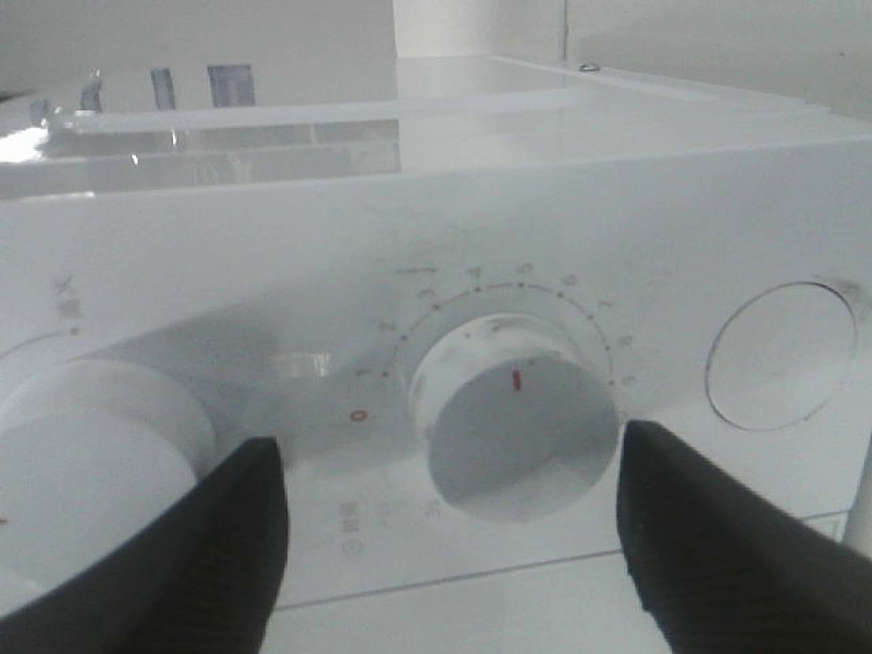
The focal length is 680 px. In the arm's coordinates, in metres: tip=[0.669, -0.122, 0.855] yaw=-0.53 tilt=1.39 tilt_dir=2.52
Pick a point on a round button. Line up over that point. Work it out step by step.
Round button: pixel (782, 356)
Where the gripper would land: (436, 478)
Gap right in the image ~ -0.013 m, after correcting for the viewing angle (in raw pixels, the point is right of the landing spot)
Gap up in the image ~ 0.013 m
Image right, in the arm's axes = (cos(yaw), sin(yaw)) = (cos(-0.53), sin(-0.53)) = (0.863, -0.506)
Image up, in the arm's axes = (-sin(yaw), cos(yaw)) = (0.506, 0.863)
Move = gap right * image right + gap up * image up = -0.013 * (0.863, -0.506) + 0.013 * (0.506, 0.863) = (-0.005, 0.018) m
Target = tip + move = (0.669, -0.122) + (-0.005, 0.018) = (0.664, -0.104) m
Length of the move = sqrt((-0.005)**2 + 0.018**2) = 0.019 m
Lined up before the move (within 0.02 m)? 0.019 < 0.02, so yes
